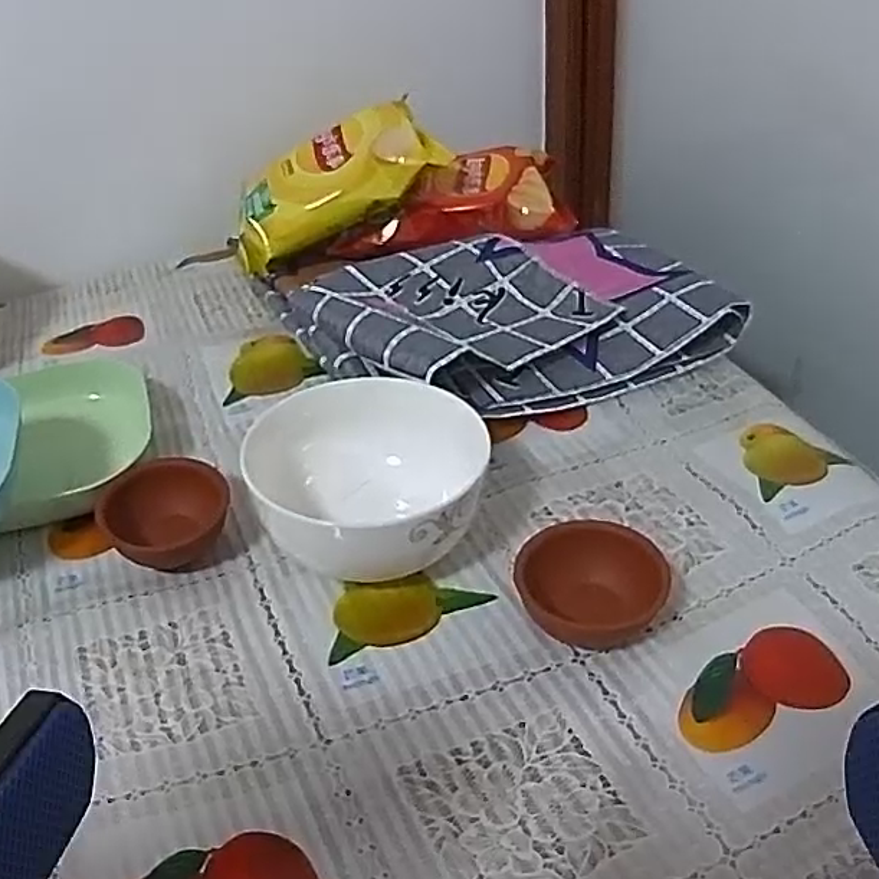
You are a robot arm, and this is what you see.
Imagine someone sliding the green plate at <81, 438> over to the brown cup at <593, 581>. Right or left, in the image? right
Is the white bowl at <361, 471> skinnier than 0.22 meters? yep
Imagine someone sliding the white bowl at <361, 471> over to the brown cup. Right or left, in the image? right
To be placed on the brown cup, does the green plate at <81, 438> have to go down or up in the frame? down
